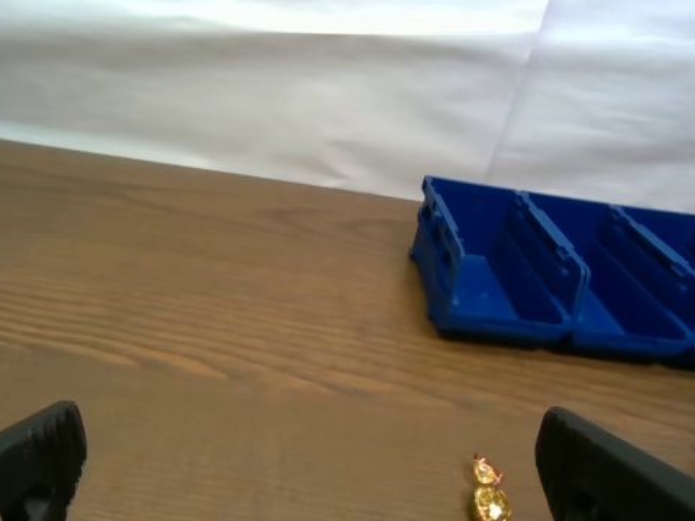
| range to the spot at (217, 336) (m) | 0.351 |
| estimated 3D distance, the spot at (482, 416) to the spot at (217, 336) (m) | 0.199 |
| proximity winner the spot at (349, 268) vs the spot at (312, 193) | spot at (349, 268) |
